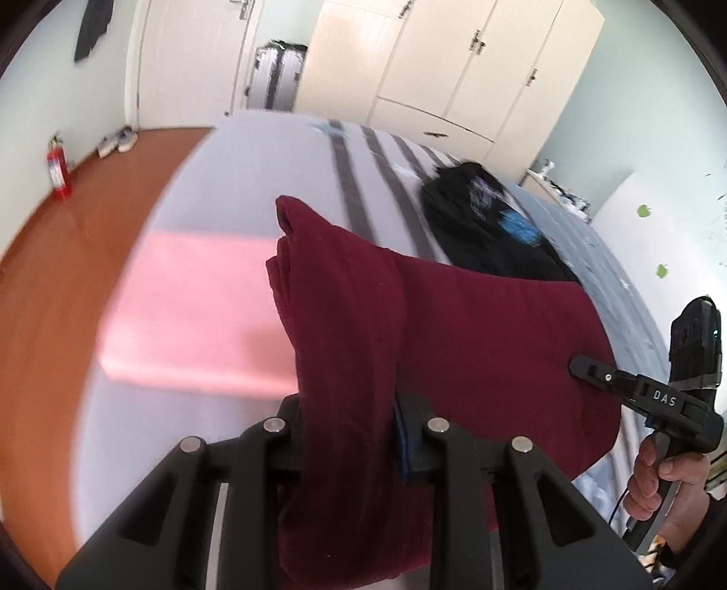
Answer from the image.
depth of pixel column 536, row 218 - 29.7 in
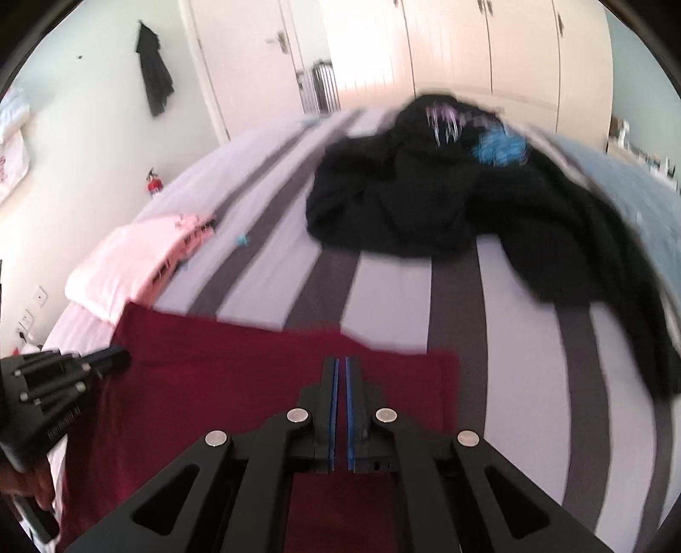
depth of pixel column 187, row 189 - 17.0 in
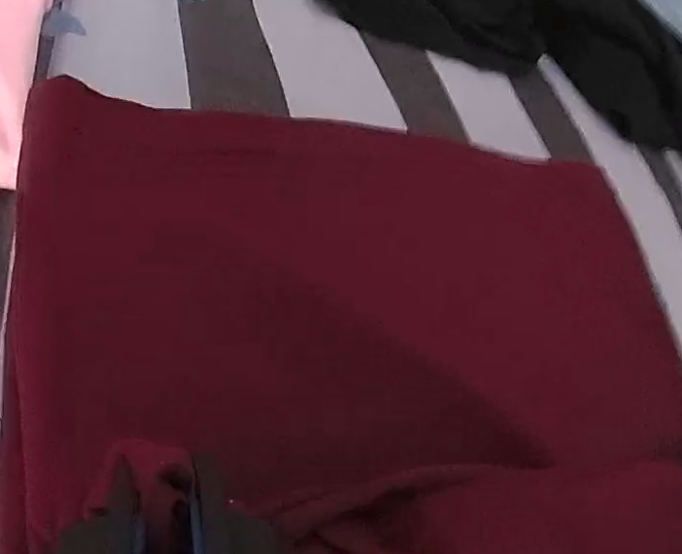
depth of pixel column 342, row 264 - 8.5 in
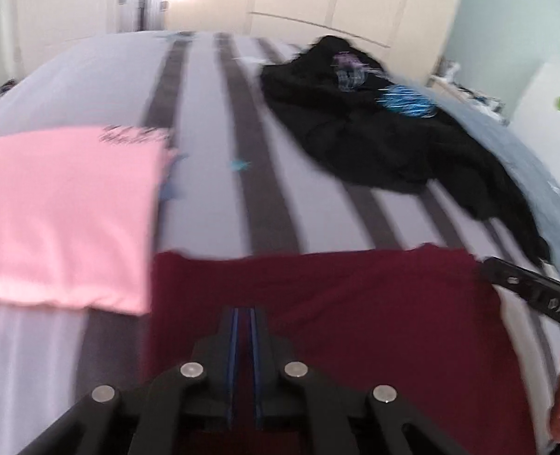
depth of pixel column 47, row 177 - 5.8 in
